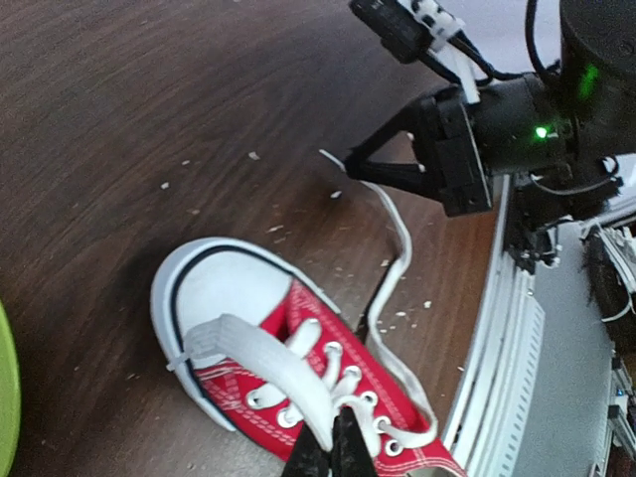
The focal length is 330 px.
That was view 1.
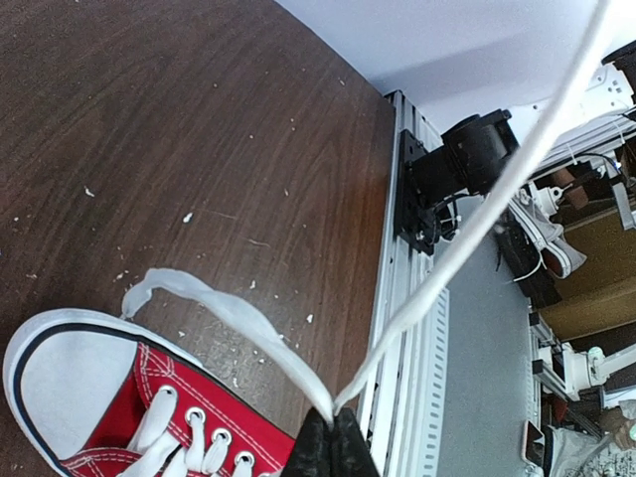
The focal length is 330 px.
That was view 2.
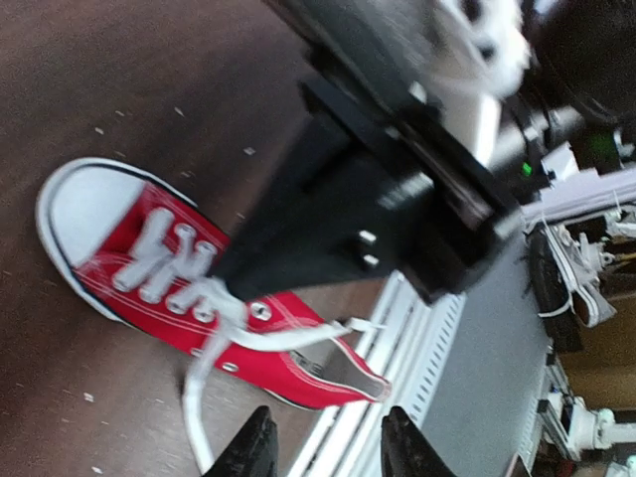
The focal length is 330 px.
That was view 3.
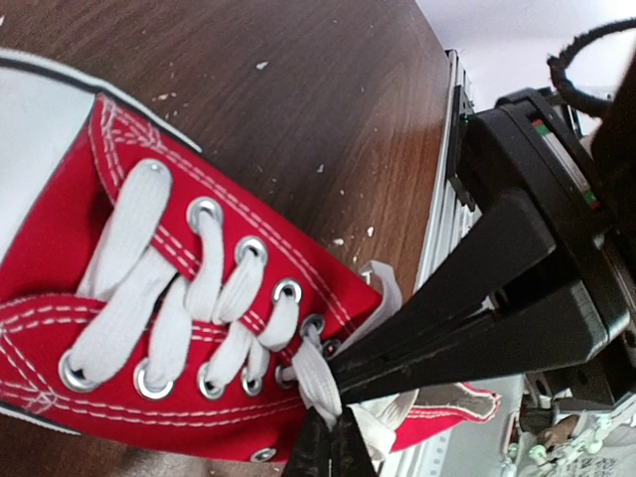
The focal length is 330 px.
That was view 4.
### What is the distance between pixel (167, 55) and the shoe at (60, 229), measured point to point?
9.9 centimeters.

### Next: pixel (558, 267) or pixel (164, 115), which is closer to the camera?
Pixel (558, 267).

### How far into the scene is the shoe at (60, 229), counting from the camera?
5.3 centimeters.

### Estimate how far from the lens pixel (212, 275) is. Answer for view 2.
20.9 centimeters.

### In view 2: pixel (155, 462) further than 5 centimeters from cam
Yep.

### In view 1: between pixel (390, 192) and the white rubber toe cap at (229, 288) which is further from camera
Pixel (390, 192).

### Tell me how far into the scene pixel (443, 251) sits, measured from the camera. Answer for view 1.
29.7 centimeters.

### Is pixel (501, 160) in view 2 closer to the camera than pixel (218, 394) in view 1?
Nope.

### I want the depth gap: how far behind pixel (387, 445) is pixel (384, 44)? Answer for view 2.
20.1 centimeters.

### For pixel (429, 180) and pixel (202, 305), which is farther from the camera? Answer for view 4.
Pixel (429, 180).

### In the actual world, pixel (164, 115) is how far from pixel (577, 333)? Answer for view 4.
15.0 centimeters.

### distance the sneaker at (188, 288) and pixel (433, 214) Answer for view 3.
13.6 centimeters.

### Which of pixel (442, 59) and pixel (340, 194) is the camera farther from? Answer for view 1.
Pixel (340, 194).

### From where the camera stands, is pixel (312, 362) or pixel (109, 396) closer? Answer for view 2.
Pixel (109, 396).

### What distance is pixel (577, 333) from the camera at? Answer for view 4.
6.1 centimeters.

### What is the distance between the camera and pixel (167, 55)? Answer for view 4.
11.4 centimeters.

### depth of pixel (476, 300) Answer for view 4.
7.4 centimeters.

